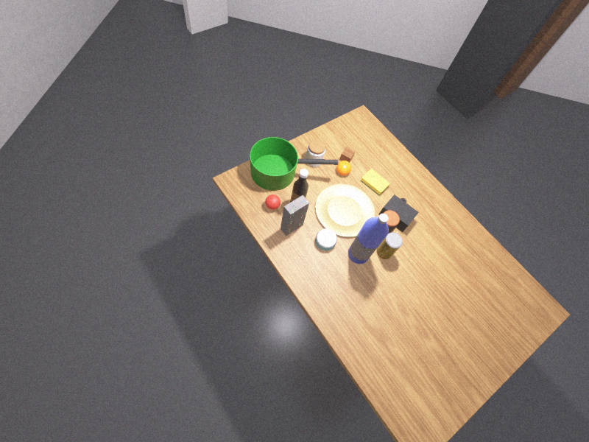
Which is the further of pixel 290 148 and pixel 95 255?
pixel 95 255

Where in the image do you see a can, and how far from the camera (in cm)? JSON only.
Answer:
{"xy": [389, 245], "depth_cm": 134.4}

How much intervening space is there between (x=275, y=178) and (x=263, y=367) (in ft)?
3.800

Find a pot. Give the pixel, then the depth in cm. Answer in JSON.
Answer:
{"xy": [277, 163], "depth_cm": 160.5}

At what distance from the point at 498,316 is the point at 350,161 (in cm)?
87.4

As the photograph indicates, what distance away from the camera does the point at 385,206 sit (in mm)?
1488

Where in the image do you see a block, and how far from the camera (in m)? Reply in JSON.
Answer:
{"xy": [347, 155], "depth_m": 1.614}

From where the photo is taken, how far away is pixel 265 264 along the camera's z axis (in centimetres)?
231.5

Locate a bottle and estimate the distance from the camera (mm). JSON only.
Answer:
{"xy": [300, 186], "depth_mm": 1367}

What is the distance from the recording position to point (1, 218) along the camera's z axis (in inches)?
89.20

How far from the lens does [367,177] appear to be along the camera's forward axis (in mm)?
1590

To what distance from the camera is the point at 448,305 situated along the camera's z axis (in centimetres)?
138.7

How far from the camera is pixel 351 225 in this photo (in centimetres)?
150.0

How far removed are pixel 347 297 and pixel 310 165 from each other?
610 millimetres

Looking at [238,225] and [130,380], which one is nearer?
[130,380]

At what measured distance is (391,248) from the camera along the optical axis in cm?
135.2

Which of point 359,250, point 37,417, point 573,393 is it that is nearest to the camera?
point 359,250

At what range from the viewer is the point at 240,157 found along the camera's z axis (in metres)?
2.686

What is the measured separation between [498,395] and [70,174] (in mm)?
3072

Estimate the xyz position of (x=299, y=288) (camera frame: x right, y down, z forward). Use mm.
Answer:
(18, 254, 1353)

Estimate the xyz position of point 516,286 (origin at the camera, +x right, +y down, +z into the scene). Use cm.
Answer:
(90.1, 26.8, 145.5)
